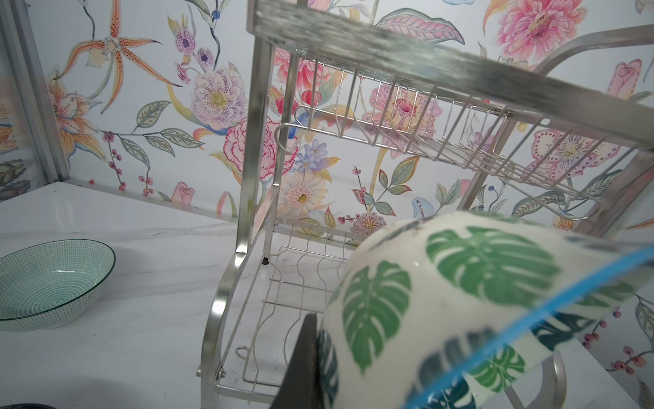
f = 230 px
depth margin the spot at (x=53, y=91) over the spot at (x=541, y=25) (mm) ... 71
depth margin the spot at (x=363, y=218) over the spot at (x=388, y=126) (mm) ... 85
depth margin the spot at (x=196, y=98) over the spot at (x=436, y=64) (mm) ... 376
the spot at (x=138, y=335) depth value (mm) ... 281
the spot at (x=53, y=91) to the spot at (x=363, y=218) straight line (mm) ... 695
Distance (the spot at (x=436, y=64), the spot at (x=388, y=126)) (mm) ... 405
